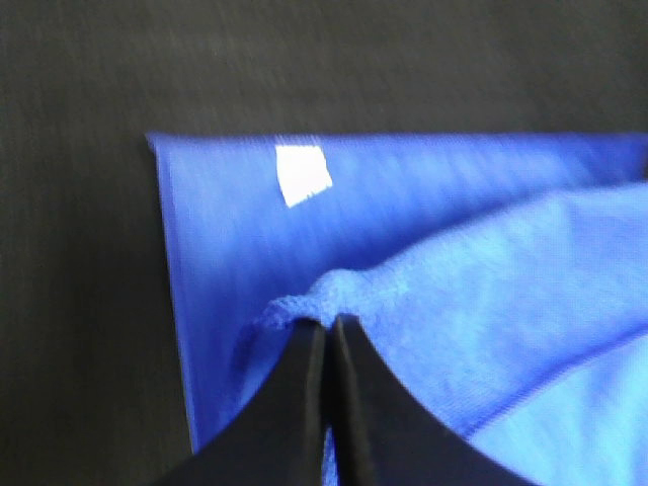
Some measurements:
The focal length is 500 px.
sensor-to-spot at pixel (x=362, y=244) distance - 9.5 in
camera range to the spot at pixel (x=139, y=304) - 7.8 in
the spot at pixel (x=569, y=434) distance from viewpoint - 9.8 in
